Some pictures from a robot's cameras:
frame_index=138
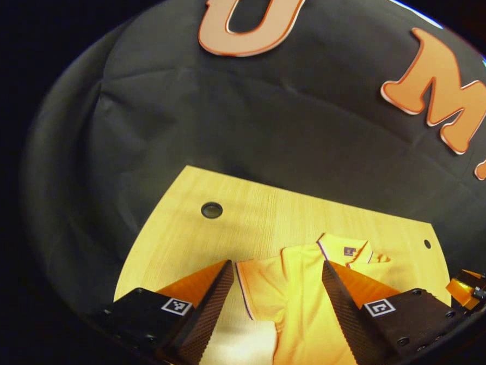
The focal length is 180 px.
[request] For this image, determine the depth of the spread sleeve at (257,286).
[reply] Roughly 30 cm from the viewpoint.
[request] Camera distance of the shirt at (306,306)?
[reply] 26 cm from the camera.
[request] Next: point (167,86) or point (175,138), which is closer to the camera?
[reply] Point (167,86), by the look of it.
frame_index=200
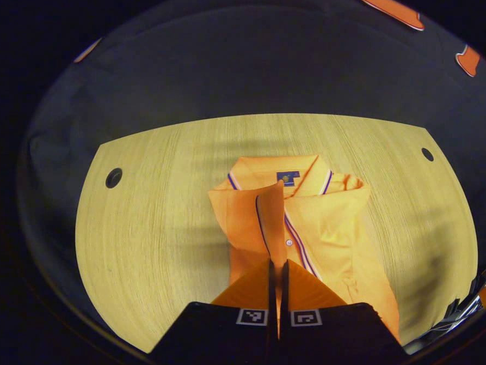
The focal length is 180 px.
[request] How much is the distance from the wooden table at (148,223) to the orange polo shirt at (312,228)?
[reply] About 29 cm.
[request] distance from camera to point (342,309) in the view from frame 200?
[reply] Looks like 5 cm.
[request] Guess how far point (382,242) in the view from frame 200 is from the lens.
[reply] Looks like 21 cm.
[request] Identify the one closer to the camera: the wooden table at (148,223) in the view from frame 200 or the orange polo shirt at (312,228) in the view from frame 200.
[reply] It looks like the orange polo shirt is nearer.
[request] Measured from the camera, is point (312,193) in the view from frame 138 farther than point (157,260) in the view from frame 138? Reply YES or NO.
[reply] YES
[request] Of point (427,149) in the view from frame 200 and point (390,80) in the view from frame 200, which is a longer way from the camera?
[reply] Looks like point (427,149) in the view from frame 200.
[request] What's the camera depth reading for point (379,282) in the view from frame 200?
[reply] I'd say 17 cm.
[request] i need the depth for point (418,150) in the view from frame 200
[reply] That's 30 cm.
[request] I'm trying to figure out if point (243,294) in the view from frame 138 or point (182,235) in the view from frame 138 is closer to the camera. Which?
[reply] Should be point (243,294) in the view from frame 138.
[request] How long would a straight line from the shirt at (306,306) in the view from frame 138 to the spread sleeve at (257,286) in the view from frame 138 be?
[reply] Looks like 12 cm.
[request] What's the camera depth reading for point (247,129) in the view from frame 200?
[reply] 37 cm or so.
